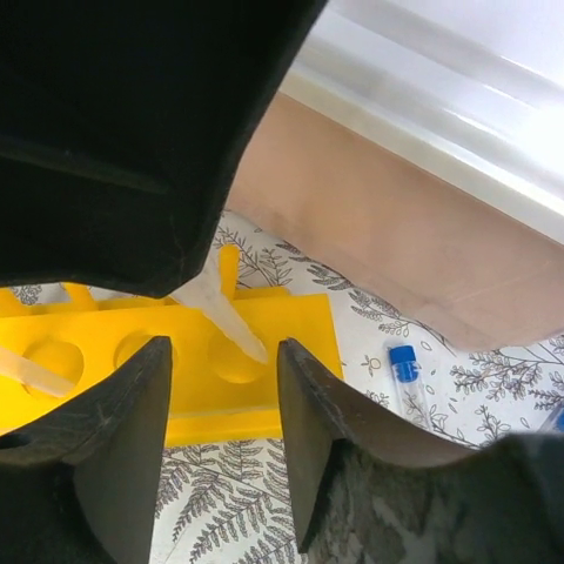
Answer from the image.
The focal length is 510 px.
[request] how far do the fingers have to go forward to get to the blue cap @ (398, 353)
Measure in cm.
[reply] 6.1
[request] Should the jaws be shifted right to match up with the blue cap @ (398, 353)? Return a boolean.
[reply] True
